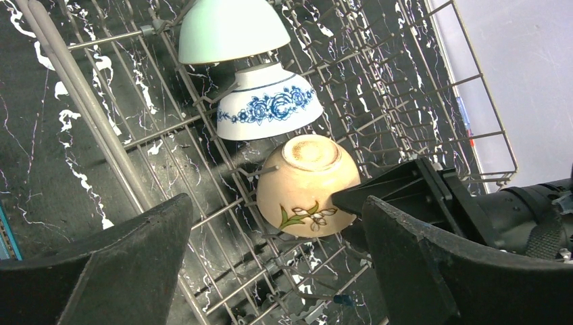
### Guess how far the blue-patterned white bowl at (273, 105) is from the lens.
Approximately 0.271 meters.

### need width of the blue-patterned white bowl at (273, 105)
Approximately 0.099 meters.

### Tell which is farther away: the dish rack at (259, 275) or the tan bowl at (317, 172).
The dish rack.

